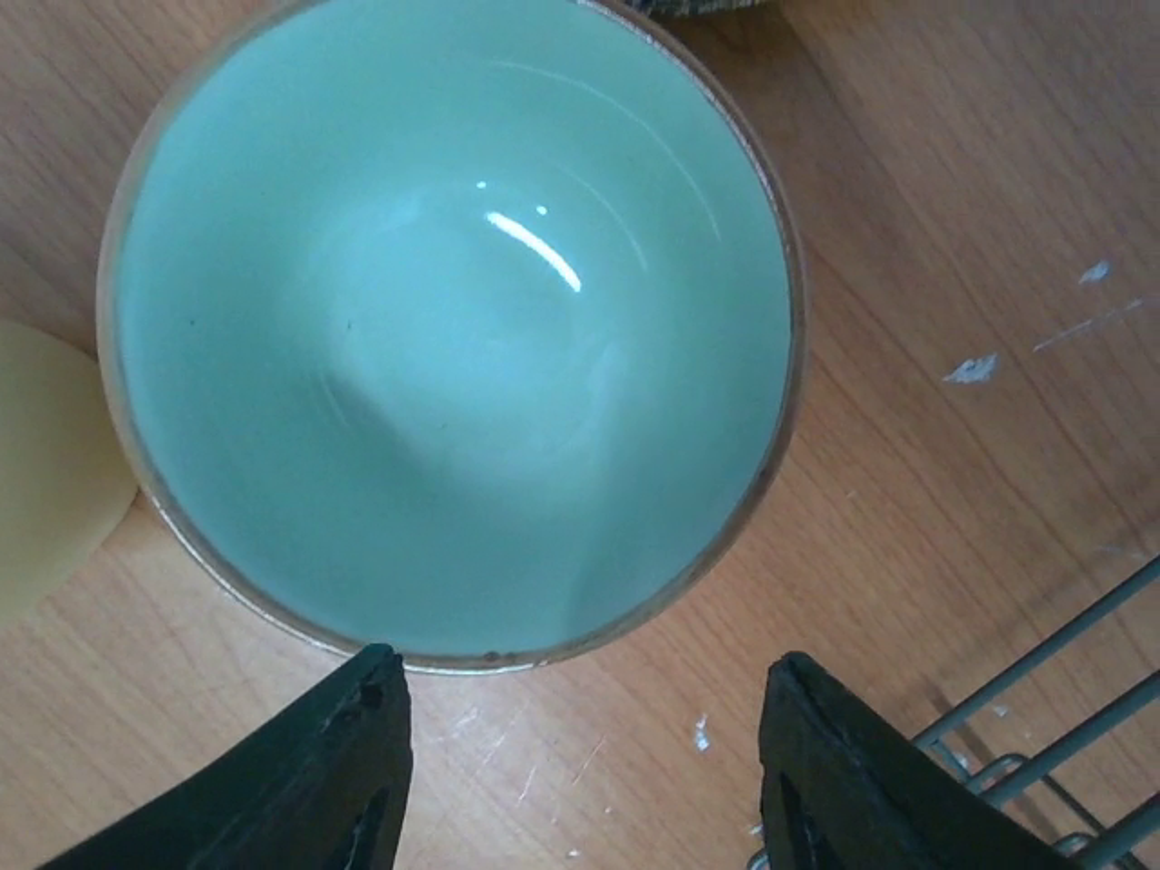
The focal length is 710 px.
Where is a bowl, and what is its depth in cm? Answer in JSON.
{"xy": [448, 298], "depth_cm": 16.2}
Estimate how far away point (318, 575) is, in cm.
13.4
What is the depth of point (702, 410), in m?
0.136
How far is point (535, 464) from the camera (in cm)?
16.4
